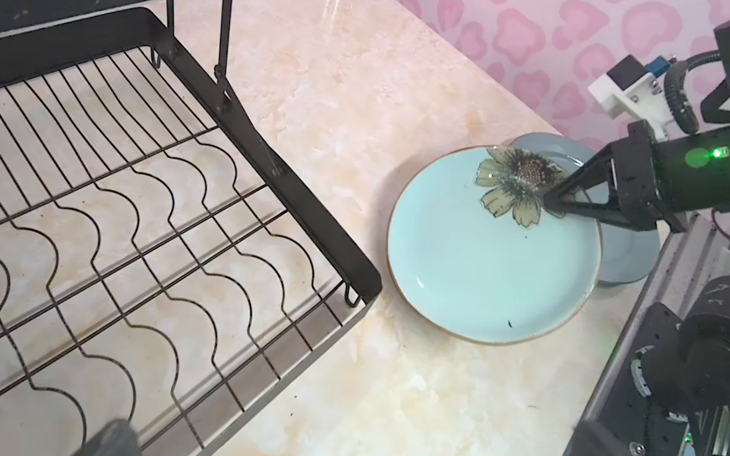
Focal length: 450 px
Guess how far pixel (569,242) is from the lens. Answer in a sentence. In this image, the depth of pixel (569,242) is roughly 425 millimetres.
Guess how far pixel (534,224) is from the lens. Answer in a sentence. In this image, the depth of pixel (534,224) is roughly 449 millimetres.
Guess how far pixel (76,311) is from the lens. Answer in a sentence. In this image, the depth of pixel (76,311) is roughly 369 millimetres.
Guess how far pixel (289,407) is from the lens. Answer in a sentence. In this image, the depth of pixel (289,407) is roughly 382 millimetres.
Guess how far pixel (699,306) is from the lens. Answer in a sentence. In this image, the depth of pixel (699,306) is roughly 407 millimetres.
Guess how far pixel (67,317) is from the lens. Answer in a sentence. In this image, the depth of pixel (67,317) is roughly 365 millimetres.
